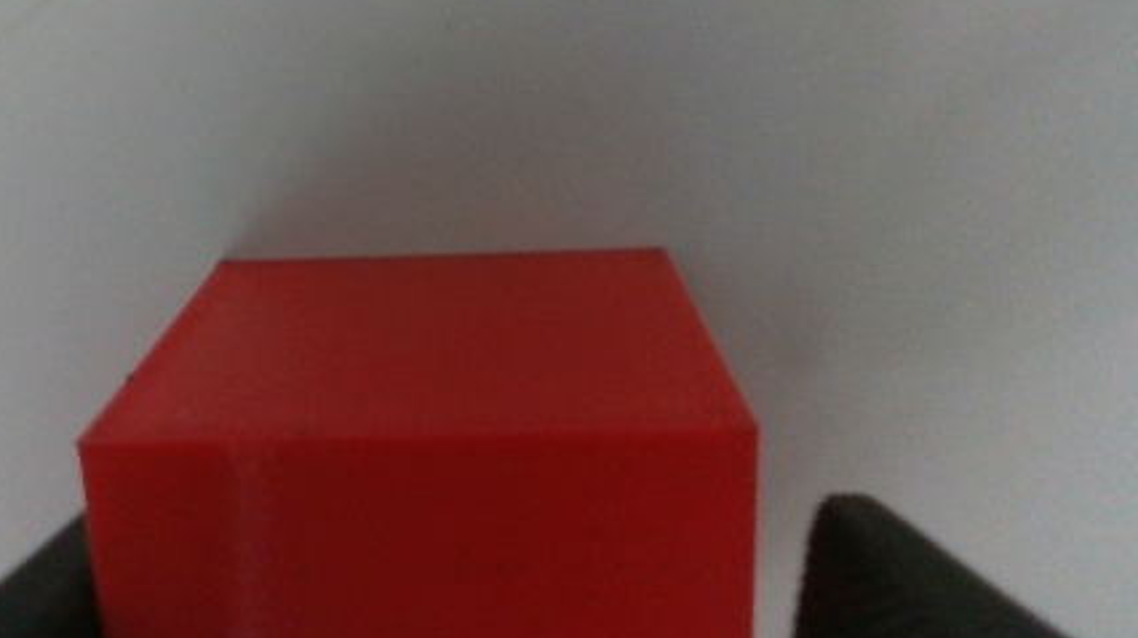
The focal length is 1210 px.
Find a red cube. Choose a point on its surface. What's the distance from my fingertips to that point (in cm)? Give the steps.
Where the fingertips would meet: at (479, 594), depth ≈ 11.9 cm
Red cube: at (420, 447), depth ≈ 9.2 cm
Ahead = object depth − fingertip depth = 9.2 − 11.9 = -2.7 cm
Right of the fingertips ≈ -0.6 cm
Down from the fingertips ≈ -1.8 cm
Distance = √(ahead² + right² + down²) = √((-2.7)² + (-0.6)² + (-1.8)²) = 3.3 cm
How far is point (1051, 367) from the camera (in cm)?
14.1
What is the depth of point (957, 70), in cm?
13.0
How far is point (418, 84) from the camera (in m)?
0.133
